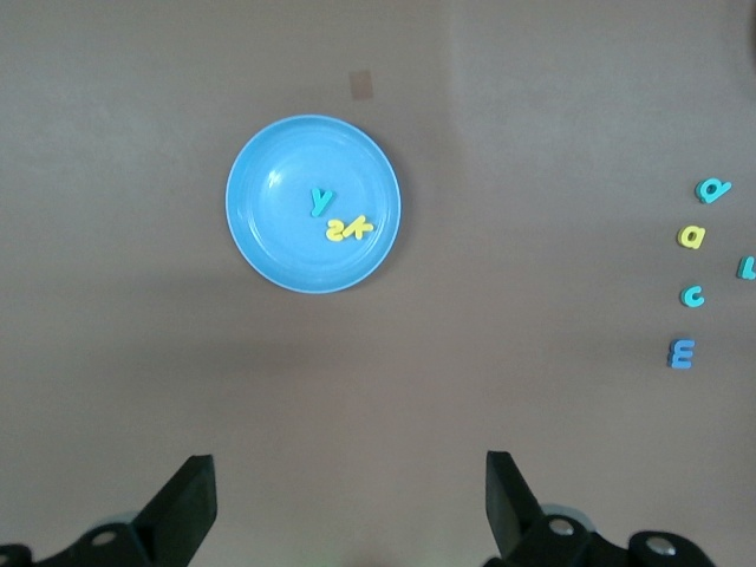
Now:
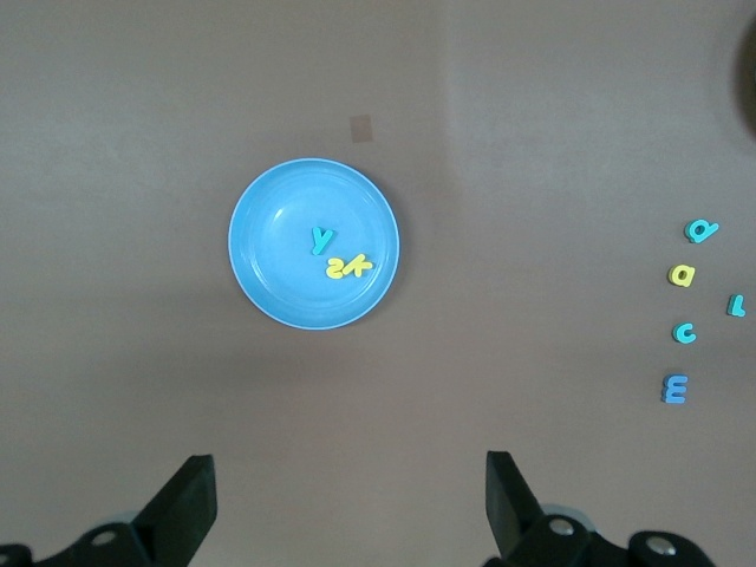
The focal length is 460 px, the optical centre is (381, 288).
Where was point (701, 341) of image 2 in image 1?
[709, 305]
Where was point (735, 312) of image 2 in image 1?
[745, 275]
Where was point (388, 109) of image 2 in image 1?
[388, 63]
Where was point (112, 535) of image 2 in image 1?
on the gripper
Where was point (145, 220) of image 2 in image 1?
[140, 182]
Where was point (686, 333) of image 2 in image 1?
[695, 297]
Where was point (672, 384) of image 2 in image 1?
[679, 349]
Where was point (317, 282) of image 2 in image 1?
[317, 245]
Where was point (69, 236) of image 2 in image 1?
[62, 199]
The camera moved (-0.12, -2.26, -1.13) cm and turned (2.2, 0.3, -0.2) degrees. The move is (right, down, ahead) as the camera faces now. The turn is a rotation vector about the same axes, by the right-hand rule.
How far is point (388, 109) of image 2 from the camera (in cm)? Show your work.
Match in image 1: (388, 63)
Lens distortion: small
With the camera's turn undone = (388, 63) rotated by (-2.2, -0.3, 0.2) degrees = (386, 85)
Parallax in y = 85 - 109 = -24 px
Pixels from centre = 85 - 288 = -203 px
Depth = (focal length · move down - pixels from centre · move ahead) / parallax = (460 · (-2.26) - (-203) · (-1.13)) / (-24) = (-1039.6 - 229.39) / (-24) = -1268.99 / (-24) = 52.9 cm
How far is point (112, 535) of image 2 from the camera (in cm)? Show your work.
Match in image 1: it moves with the camera, so can't triangulate
Depth ≈ 10.4 cm
